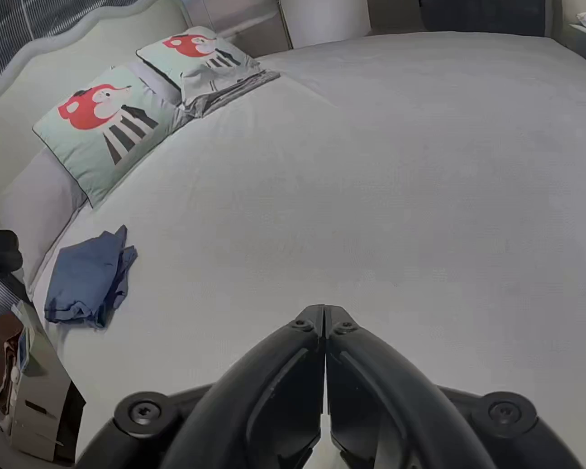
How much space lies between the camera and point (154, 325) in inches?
10.86

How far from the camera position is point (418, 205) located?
0.841 ft

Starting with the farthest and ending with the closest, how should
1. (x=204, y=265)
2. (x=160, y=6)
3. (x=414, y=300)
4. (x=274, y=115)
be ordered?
(x=160, y=6) → (x=274, y=115) → (x=204, y=265) → (x=414, y=300)

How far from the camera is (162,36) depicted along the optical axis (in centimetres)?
100.4

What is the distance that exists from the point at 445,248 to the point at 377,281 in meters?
0.074

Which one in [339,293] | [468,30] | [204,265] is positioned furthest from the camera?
[468,30]

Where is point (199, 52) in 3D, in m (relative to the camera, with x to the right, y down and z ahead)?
(-0.415, -0.713, 0.834)

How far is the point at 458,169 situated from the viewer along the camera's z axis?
265 mm

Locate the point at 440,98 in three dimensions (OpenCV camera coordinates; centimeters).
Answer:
(27.6, -25.4, 38.1)

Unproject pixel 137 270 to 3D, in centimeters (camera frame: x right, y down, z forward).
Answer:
(-23.6, 6.0, 34.9)

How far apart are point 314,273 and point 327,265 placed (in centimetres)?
1.5

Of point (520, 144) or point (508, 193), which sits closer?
point (508, 193)

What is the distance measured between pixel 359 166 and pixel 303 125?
0.188m

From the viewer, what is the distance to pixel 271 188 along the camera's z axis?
1.178ft

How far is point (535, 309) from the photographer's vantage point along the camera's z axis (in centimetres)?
14.4

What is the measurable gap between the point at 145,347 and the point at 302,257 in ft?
0.711

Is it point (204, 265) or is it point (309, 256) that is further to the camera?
point (204, 265)

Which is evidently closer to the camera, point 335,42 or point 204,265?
point 204,265

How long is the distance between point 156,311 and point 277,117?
0.438m

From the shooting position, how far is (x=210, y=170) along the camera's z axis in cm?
45.7

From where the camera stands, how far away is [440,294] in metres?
0.193

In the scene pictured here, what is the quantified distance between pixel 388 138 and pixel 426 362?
30.8cm

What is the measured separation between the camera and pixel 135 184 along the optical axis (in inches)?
21.83
